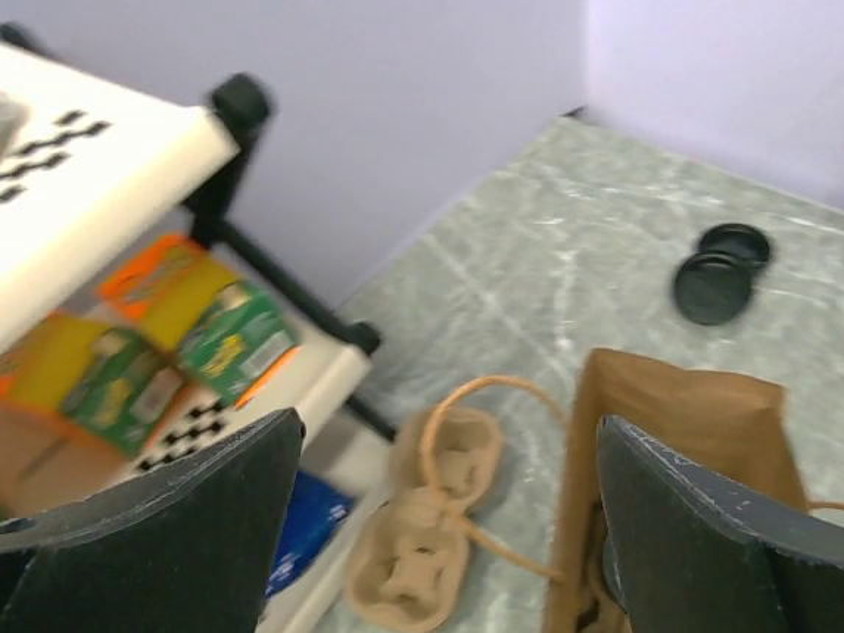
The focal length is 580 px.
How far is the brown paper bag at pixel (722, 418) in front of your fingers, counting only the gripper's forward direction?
11.8 cm
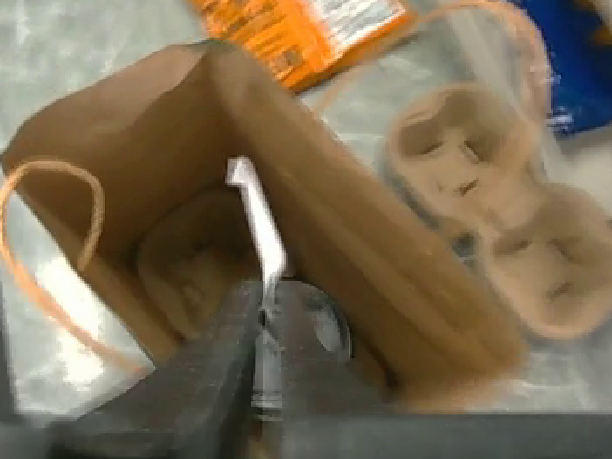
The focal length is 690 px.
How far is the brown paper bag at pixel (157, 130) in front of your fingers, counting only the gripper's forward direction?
18.0 cm
